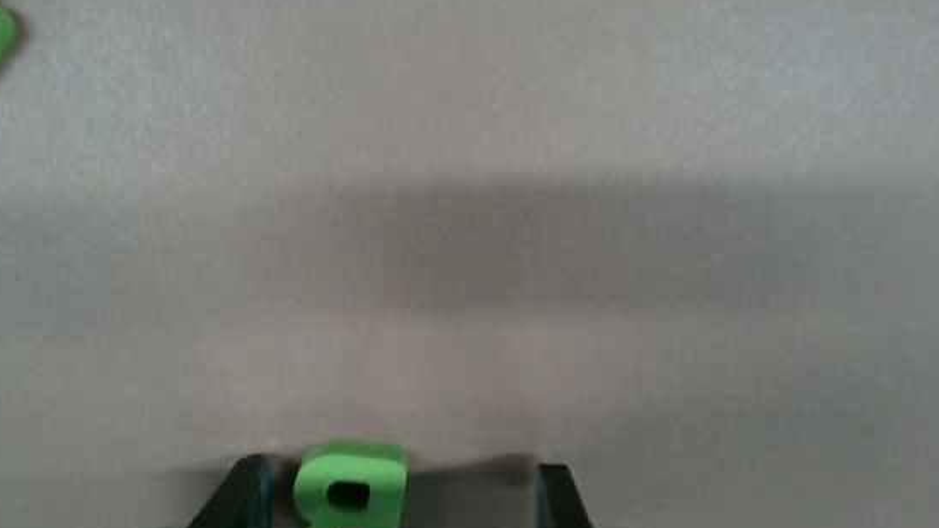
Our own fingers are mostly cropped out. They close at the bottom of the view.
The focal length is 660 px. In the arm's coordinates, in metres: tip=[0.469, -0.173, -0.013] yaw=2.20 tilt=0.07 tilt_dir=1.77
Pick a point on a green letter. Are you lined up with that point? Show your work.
Green letter: pixel (348, 484)
Spot straight below the gripper: (401, 510)
Error right in the picture ~ -0.012 m
Error up in the picture ~ 0.011 m
Picture right, in the arm's axes = (cos(yaw), sin(yaw)) = (cos(2.20), sin(2.20)) = (-0.589, 0.808)
Picture up, in the arm's axes = (-sin(yaw), cos(yaw)) = (-0.808, -0.589)
Move = error right * picture right + error up * picture up = -0.012 * (-0.589, 0.808) + 0.011 * (-0.808, -0.589) = (-0.002, -0.016) m
Target = tip + move = (0.469, -0.173) + (-0.002, -0.016) = (0.467, -0.189) m
Distance to move = sqrt((-0.002)**2 + (-0.016)**2) = 0.016 m
Lined up (within 0.02 m)? 0.016 < 0.02, so yes
